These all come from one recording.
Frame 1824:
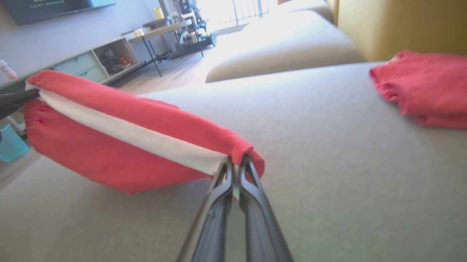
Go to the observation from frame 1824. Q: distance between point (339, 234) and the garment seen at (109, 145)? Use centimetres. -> ~23.0 cm
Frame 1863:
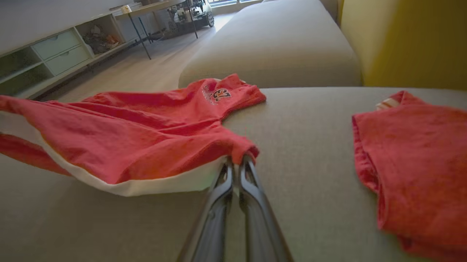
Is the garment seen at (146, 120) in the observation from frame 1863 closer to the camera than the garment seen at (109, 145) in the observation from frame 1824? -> no
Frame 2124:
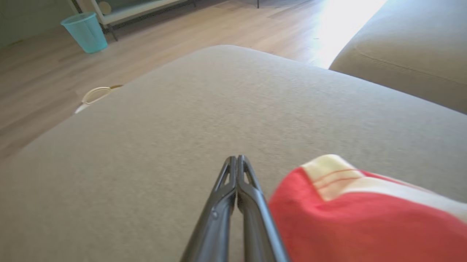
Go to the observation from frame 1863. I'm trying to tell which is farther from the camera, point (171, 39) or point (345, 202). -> point (171, 39)
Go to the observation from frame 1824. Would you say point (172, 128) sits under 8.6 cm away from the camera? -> no
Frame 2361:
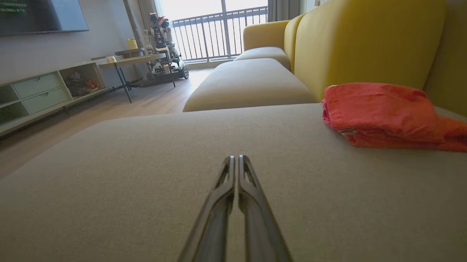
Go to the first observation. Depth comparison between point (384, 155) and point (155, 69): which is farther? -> point (155, 69)
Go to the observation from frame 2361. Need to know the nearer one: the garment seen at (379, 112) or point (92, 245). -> point (92, 245)
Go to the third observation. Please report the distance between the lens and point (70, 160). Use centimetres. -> ~22.4 cm
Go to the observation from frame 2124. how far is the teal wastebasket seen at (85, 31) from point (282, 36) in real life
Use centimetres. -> ~149.4 cm
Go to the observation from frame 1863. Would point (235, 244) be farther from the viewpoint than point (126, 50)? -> no
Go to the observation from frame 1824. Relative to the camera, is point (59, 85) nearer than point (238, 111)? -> yes
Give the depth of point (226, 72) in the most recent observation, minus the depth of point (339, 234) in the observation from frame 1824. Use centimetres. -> 100.7 cm
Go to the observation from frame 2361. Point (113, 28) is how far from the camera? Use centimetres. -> ~287.3 cm
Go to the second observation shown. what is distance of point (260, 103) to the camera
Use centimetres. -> ~29.8 cm
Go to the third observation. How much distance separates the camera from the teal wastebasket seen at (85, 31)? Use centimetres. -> ~131.1 cm
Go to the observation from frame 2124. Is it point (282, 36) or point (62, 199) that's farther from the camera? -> point (282, 36)
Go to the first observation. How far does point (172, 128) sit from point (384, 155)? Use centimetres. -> ~20.9 cm
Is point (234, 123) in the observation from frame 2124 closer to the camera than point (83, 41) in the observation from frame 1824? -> yes
